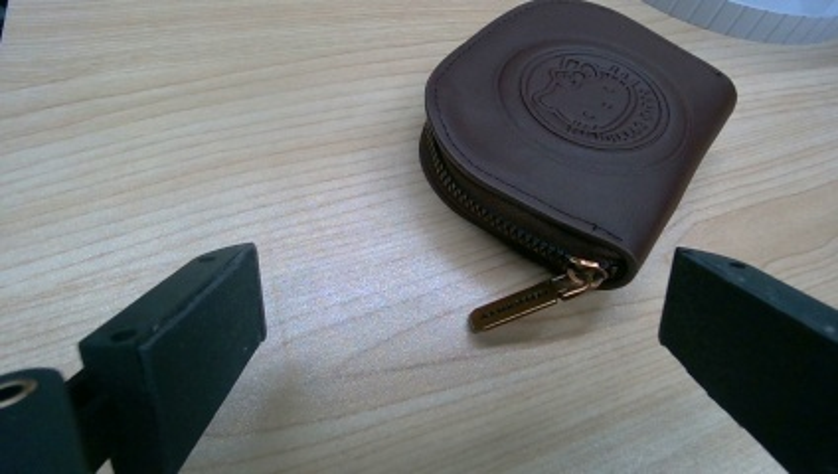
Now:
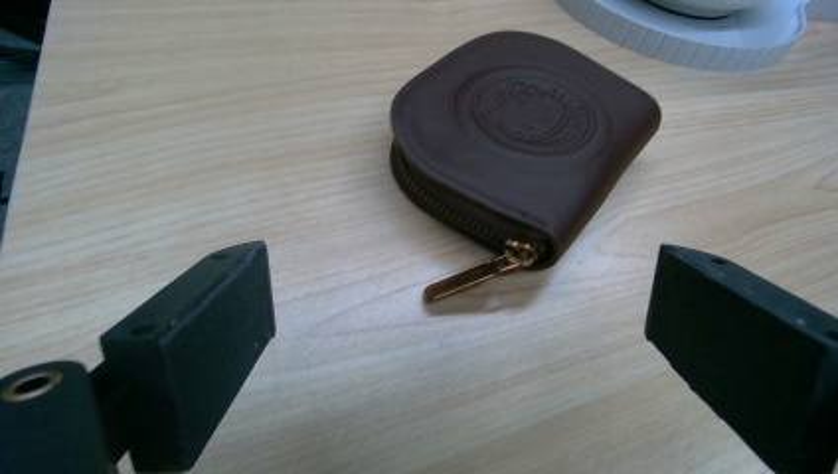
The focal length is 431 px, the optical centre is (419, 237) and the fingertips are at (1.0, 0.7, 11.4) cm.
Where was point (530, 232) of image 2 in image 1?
[600, 248]
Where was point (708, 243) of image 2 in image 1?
[790, 251]
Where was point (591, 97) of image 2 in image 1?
[660, 79]
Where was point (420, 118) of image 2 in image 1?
[460, 104]
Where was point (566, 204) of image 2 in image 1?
[640, 213]
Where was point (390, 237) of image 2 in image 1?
[425, 250]
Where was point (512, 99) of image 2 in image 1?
[567, 82]
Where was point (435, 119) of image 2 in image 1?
[478, 106]
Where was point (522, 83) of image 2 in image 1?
[577, 62]
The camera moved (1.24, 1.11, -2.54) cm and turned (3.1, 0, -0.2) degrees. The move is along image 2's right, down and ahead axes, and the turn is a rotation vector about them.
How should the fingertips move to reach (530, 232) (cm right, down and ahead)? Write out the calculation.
In image 1: (600, 248)
Lens distortion: small
Without the rotation = (600, 248) rotated by (-3.1, 0, 0.2) degrees = (600, 272)
Disparity in x = 600 - 530 = 70 px
Pixels from centre = 600 - 419 = 181 px
Depth = (focal length * move right - pixels from centre * move ahead) / disparity = (431 * 1.24 - 181 * (-2.54)) / 70 = (534.44 - (-459.74)) / 70 = 994.18 / 70 = 14.2 cm
Right of the camera = (x - centre x) * depth / focal length = (530 - 419) * 14.2 / 431 = 3.7 cm
Down from the camera = (y - centre y) * depth / focal length = (232 - 237) * 14.2 / 431 = -0.2 cm
Offset = (right, down, depth) - fingertips = (3.7, -0.2, 14.2) - (1.0, 0.7, 11.4) = (2.7, -0.9, 2.8) cm
Is that point where the fingertips would close? no
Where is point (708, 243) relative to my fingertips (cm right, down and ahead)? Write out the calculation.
In image 1: (790, 251)
Lens distortion: small
Without the rotation = (790, 251) rotated by (-3.1, 0, 0.2) degrees = (791, 276)
Disparity in x = 791 - 708 = 83 px
Pixels from centre = 791 - 419 = 372 px
Depth = (focal length * move right - pixels from centre * move ahead) / disparity = (431 * 1.24 - 372 * (-2.54)) / 83 = (534.44 - (-944.88)) / 83 = 1479.32 / 83 = 17.8 cm
Right of the camera ~ 12.1 cm
Down from the camera ~ 0.3 cm
Offset = (right, down, depth) - fingertips = (12.1, 0.3, 17.8) - (1.0, 0.7, 11.4) = (11.1, -0.4, 6.4) cm
Is that point where the fingertips would close? no
